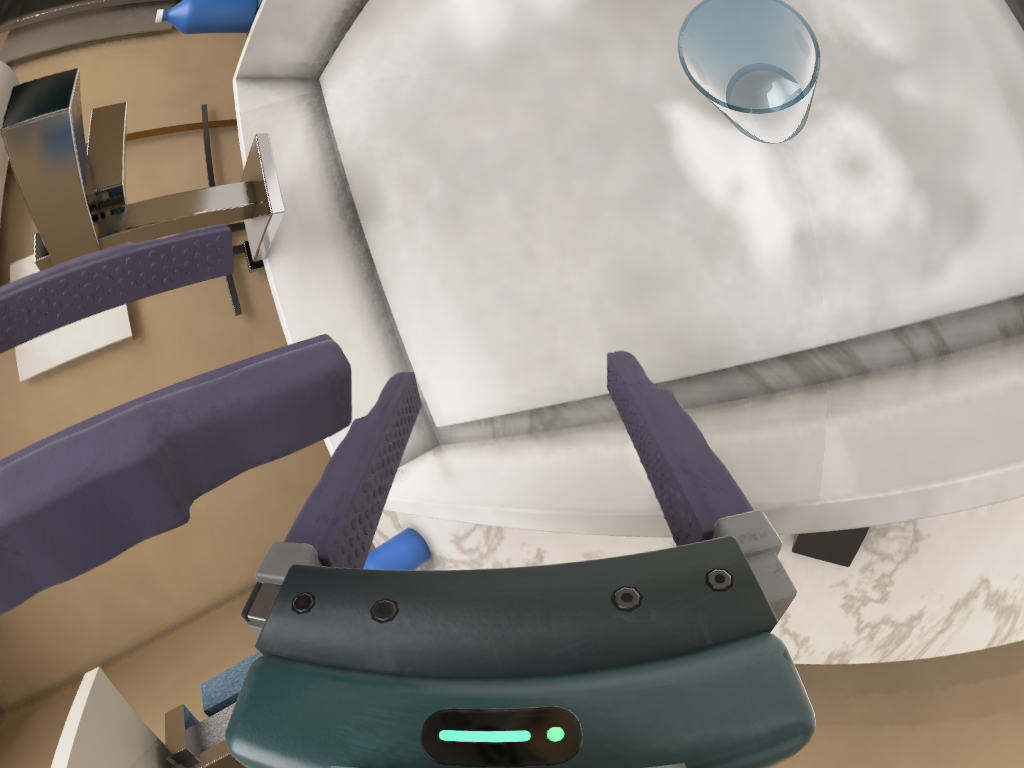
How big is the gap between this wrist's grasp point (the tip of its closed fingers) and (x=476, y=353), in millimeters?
208

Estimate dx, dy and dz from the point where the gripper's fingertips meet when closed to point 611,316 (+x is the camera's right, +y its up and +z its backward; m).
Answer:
(0.069, 0.045, -0.103)

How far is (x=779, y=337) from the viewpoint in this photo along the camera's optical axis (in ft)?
0.65

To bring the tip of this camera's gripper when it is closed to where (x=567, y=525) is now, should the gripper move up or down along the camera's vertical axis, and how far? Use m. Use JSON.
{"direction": "down", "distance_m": 0.074}

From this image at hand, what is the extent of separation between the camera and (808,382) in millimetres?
204

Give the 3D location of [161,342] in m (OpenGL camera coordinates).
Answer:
(-1.347, 0.159, -1.121)

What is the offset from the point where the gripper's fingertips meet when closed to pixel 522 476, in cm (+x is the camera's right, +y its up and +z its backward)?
(0.7, -6.5, -9.8)

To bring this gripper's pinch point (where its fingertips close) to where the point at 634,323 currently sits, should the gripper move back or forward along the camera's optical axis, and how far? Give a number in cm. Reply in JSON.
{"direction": "forward", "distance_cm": 9.3}

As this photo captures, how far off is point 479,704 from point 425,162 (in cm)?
39.3

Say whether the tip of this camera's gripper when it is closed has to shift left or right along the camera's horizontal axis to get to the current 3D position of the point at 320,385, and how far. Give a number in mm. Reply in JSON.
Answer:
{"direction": "left", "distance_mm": 32}

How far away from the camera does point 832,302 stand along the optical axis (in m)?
0.17

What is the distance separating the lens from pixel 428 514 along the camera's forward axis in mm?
290

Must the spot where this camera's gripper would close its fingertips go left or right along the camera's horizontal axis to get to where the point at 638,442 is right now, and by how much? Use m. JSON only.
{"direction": "right", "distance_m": 0.040}

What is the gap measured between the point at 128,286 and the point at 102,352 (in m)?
1.64

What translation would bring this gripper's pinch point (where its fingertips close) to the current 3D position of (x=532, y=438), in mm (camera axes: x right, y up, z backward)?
(18, -51, -187)

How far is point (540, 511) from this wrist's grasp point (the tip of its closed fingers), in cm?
8.0

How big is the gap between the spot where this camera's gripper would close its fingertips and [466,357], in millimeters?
220

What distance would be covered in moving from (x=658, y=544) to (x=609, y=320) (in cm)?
20.2

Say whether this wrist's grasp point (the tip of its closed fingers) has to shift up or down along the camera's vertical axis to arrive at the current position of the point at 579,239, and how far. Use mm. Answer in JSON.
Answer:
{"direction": "up", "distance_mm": 99}

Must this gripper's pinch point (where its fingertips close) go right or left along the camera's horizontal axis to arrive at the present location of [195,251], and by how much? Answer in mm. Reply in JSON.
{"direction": "left", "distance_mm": 105}
